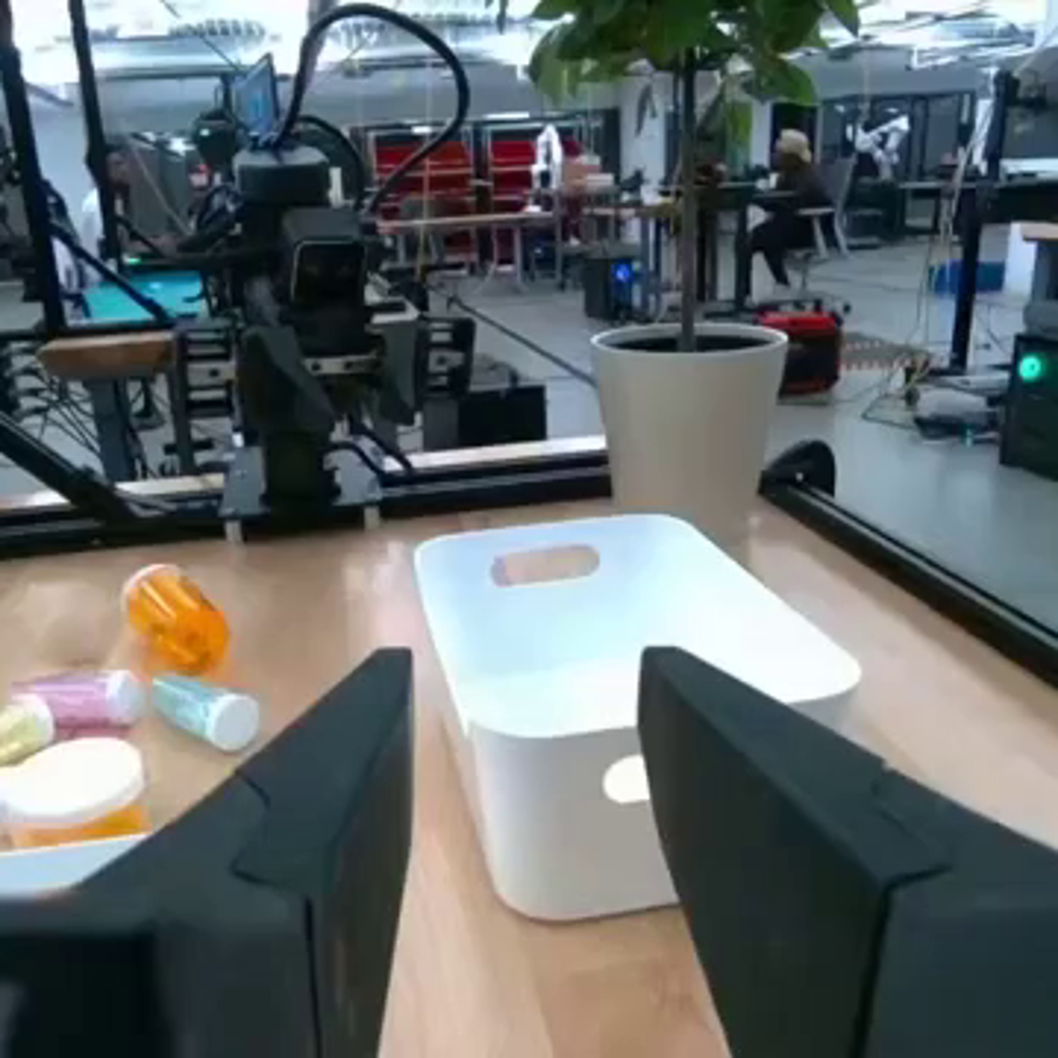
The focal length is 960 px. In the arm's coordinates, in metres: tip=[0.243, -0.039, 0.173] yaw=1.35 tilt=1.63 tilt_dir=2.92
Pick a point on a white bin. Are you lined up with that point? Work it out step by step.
White bin: pixel (539, 645)
Where the gripper would land if lowered vertically: below the picture
Error right in the picture ≈ 0.024 m
Error up in the picture ≈ 0.364 m
Picture right, in the arm's axes = (cos(yaw), sin(yaw)) = (cos(1.35), sin(1.35)) = (0.219, 0.976)
Picture up, in the arm's axes = (-sin(yaw), cos(yaw)) = (-0.976, 0.219)
Move = error right * picture right + error up * picture up = 0.024 * (0.219, 0.976) + 0.364 * (-0.976, 0.219) = (-0.350, 0.103) m
Target = tip + move = (0.243, -0.039) + (-0.350, 0.103) = (-0.107, 0.064) m
Length of the move = sqrt((-0.350)^2 + 0.103^2) = 0.365 m
Lined up (within 0.02 m)? 0.365 >= 0.02, so no
